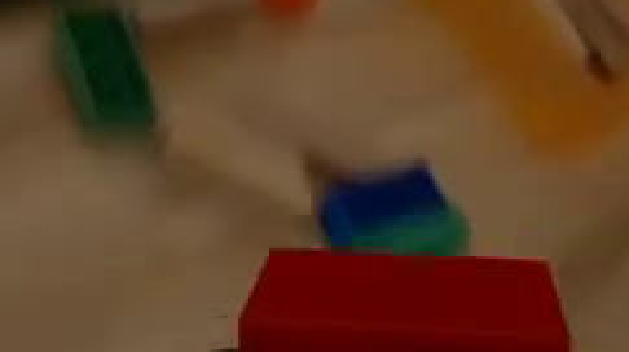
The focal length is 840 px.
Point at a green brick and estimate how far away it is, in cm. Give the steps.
Location: (99, 63)
Opposite edges: (64, 82), (141, 60)
Size in pixels = √((141 − 64)² + (82 − 60)²) = 80 px
Actual size ≈ 3.8 cm
Depth = focal length × actual size ÷ size in pixels = 840 × 3.8 ÷ 80 = 39.9 cm
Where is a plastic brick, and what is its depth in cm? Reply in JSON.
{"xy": [405, 348], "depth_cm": 8.0}
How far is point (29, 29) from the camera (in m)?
0.41
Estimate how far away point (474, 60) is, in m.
0.53
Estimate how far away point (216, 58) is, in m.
0.45
